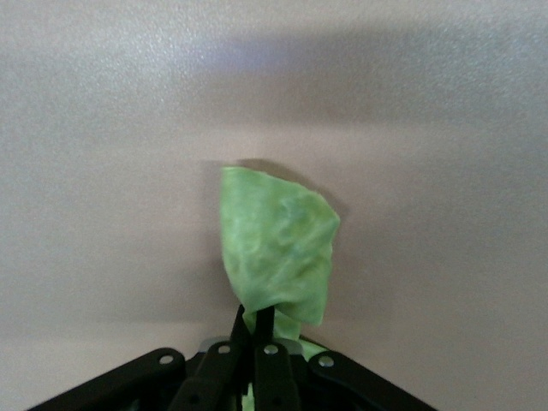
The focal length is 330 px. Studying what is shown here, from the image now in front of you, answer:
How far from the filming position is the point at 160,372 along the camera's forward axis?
104 mm

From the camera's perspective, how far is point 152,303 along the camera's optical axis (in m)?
0.169

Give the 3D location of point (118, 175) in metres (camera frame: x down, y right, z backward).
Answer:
(-0.015, -0.068, -0.142)

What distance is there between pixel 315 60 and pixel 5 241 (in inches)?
6.44

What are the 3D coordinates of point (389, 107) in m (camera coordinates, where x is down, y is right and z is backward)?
(-0.040, 0.044, -0.129)

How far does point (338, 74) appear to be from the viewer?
0.124m

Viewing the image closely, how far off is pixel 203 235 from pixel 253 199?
34mm

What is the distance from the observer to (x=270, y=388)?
90 mm

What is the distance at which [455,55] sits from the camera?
0.121 metres

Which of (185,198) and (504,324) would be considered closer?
(185,198)

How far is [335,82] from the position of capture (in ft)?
0.413

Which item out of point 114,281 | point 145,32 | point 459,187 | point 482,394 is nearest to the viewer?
point 145,32

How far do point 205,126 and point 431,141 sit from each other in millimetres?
91

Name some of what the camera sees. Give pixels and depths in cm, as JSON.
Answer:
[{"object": "lettuce", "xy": [278, 244], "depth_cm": 13.5}]

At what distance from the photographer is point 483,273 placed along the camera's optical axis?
0.515 ft

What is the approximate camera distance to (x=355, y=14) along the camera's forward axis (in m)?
0.117

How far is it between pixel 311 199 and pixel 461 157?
0.064 m

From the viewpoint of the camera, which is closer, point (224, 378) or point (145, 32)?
point (224, 378)
